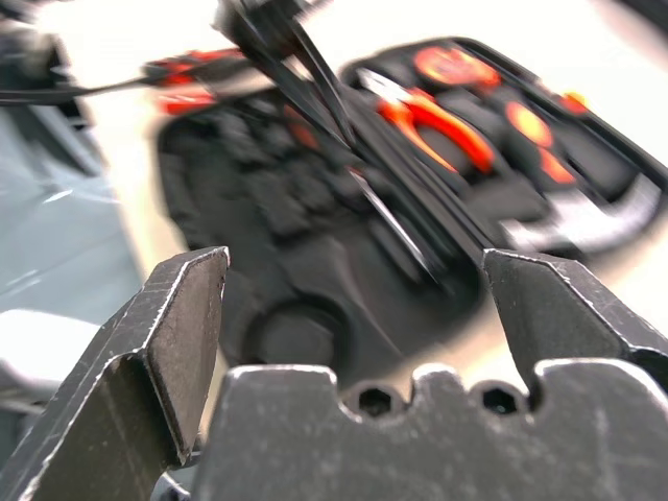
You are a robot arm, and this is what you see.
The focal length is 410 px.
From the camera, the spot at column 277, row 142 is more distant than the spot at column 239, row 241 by 44 millimeters.
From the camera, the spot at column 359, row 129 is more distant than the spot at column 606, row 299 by 222 millimeters.
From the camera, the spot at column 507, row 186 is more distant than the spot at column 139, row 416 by 198 millimeters.
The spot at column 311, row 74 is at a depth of 266 millimeters.
